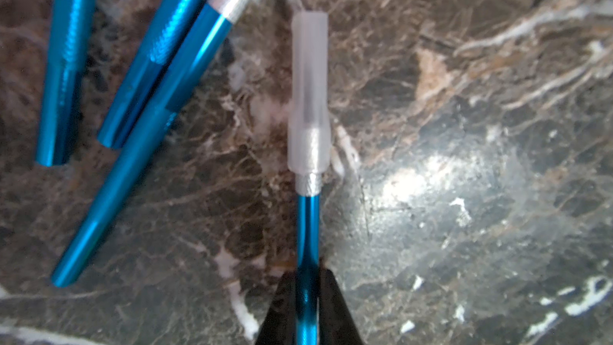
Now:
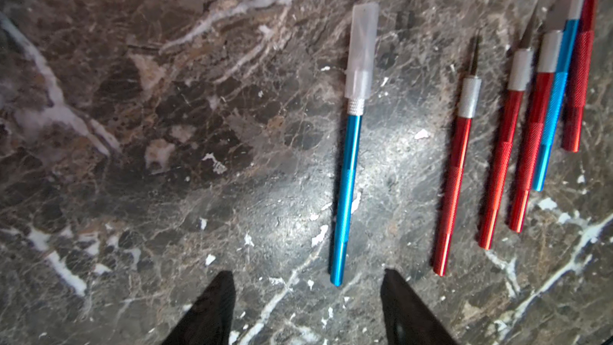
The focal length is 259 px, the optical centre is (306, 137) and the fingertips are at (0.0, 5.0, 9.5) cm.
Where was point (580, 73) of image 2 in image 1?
out of view
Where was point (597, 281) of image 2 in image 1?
out of view
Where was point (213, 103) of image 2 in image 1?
[492, 134]
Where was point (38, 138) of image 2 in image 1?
[267, 138]
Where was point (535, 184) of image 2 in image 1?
out of view
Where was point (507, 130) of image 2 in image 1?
out of view
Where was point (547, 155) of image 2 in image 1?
out of view
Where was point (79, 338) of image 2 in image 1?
out of view
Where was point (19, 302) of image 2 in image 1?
[178, 331]
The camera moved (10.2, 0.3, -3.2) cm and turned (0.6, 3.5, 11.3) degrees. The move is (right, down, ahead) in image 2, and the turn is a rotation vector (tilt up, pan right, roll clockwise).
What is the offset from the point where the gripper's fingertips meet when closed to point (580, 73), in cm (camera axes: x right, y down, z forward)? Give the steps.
Match in image 1: out of view, so can't triangulate
Estimated depth ~ 15.0 cm
Right of the camera ~ 16.0 cm
Down from the camera ~ -3.5 cm
Offset = (right, down, depth) - fingertips = (16.0, -3.5, 15.0) - (0.0, 5.0, 9.5) = (16.0, -8.5, 5.5) cm
Between the fingers? no
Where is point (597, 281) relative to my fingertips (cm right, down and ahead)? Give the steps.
Match in image 1: out of view, so can't triangulate
Estimated depth ~ 20.2 cm
Right of the camera ~ 22.8 cm
Down from the camera ~ 10.6 cm
Offset = (right, down, depth) - fingertips = (22.8, 10.6, 20.2) - (0.0, 5.0, 9.5) = (22.8, 5.6, 10.7) cm
Between the fingers? no
